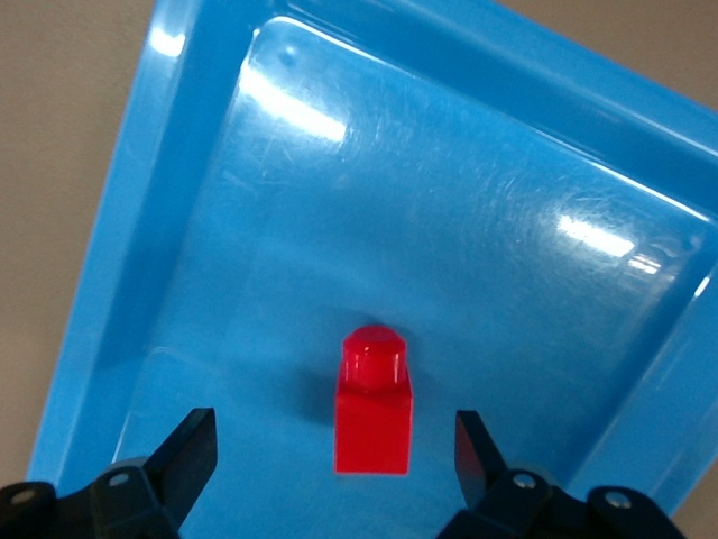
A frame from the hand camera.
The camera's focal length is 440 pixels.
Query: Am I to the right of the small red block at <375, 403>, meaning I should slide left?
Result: No
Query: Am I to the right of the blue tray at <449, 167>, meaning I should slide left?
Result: No
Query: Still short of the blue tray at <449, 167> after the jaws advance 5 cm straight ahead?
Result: No
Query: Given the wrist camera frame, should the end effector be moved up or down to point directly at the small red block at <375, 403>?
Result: Up
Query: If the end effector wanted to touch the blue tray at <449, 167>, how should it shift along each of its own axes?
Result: 4.5 cm right, 10.4 cm up, 2.0 cm forward
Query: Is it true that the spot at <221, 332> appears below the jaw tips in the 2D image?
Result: No
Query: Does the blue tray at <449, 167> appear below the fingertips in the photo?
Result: No
